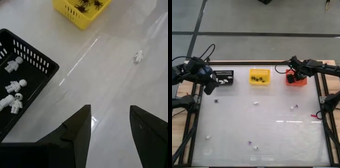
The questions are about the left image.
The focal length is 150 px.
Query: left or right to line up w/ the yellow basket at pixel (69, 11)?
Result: Left.
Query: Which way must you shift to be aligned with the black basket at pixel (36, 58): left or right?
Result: Left.
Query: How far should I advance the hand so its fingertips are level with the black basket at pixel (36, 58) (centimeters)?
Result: 17.1 cm.
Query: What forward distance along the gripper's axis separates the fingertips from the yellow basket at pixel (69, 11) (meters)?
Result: 0.261 m.
